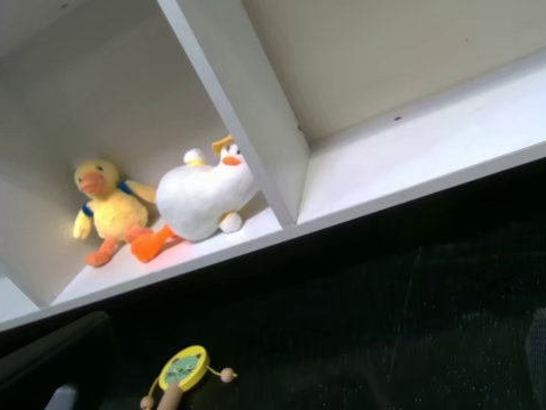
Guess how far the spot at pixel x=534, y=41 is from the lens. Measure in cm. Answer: Its depth is about 39.3 cm.
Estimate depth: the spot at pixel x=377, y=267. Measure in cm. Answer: Close to 36.2 cm.
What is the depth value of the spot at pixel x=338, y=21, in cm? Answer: Depth: 41.4 cm.
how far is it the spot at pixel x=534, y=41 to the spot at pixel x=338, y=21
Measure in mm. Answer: About 216 mm apart.
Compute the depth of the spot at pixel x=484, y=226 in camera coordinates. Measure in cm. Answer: Estimated at 33.9 cm.
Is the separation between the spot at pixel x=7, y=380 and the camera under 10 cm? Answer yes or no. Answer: yes
